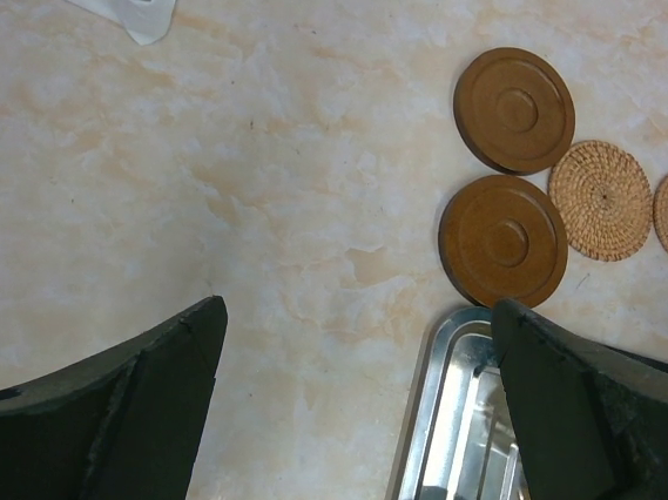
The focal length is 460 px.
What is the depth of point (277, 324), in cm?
31.8
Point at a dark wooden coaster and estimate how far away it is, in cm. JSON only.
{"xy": [503, 234], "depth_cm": 36.3}
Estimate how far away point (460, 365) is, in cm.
34.2
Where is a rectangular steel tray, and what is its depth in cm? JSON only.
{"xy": [458, 479], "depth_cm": 33.1}
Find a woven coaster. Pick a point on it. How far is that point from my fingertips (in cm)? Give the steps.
Where the fingertips would meet: pixel (358, 311), depth ≈ 14.9 cm
Woven coaster: pixel (599, 187), depth ≈ 39.5 cm
Ahead = object depth − fingertip depth = 39.5 − 14.9 = 24.6 cm
Right of the fingertips ≈ 21.0 cm
Down from the fingertips ≈ -7.5 cm
Distance = √(ahead² + right² + down²) = √(24.6² + 21.0² + (-7.5)²) = 33.2 cm
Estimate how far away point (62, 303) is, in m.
0.286
